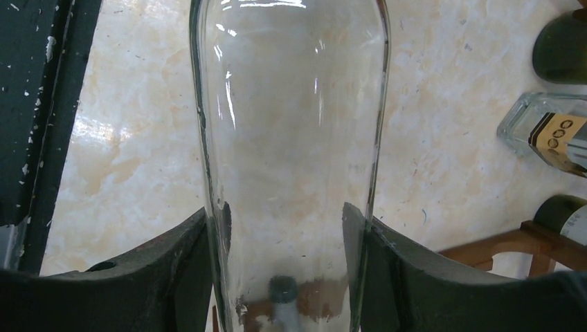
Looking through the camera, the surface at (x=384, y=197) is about 33.0 centimeters away.
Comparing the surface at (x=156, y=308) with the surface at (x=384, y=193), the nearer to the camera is the surface at (x=156, y=308).
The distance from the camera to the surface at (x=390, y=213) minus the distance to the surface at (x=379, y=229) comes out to 23.4 centimeters.
